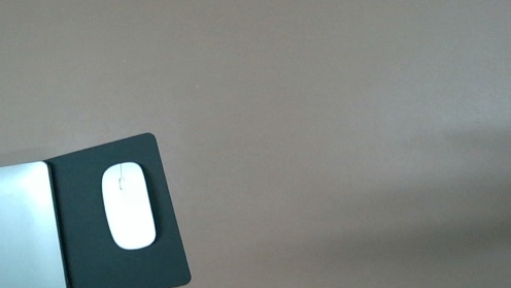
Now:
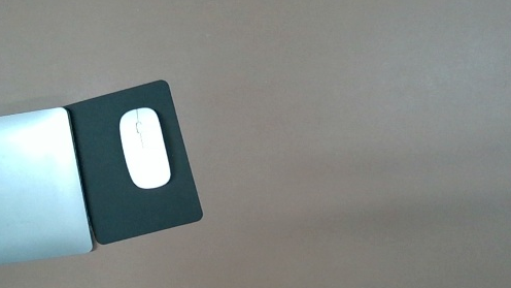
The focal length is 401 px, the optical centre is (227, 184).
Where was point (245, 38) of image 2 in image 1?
[237, 89]
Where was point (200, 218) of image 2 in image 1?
[188, 281]
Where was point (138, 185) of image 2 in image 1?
[121, 245]
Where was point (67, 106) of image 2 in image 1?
[48, 160]
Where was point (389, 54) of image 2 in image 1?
[393, 104]
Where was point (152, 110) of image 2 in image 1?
[137, 165]
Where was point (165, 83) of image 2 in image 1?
[151, 135]
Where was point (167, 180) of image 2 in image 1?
[152, 240]
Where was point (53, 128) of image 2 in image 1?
[32, 183]
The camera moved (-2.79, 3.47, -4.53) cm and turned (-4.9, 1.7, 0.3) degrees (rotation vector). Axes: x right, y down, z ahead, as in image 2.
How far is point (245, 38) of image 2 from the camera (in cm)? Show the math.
Match in image 1: (237, 89)
Lens distortion: small
With the camera's turn undone = (237, 89) rotated by (4.9, -1.7, -0.3) degrees = (225, 52)
Parallax in x = 225 - 245 = -20 px
Pixels from centre = 225 - 227 = -2 px
Depth = (focal length * move right - pixels from centre * move ahead) / parallax = (401 * (-2.79) - (-2) * (-4.53)) / (-20) = (-1118.79 - 9.06) / (-20) = -1127.85 / (-20) = 56.4 cm
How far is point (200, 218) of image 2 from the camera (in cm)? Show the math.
Match in image 1: (188, 281)
Lens distortion: small
With the camera's turn undone = (188, 281) rotated by (4.9, -1.7, -0.3) degrees = (177, 246)
Parallax in y = 246 - 218 = 28 px
Pixels from centre = 246 - 184 = 62 px
Depth = (focal length * move down - pixels from centre * move ahead) / parallax = (401 * 3.47 - 62 * (-4.53)) / 28 = (1391.47 - (-280.86)) / 28 = 1672.33 / 28 = 59.7 cm
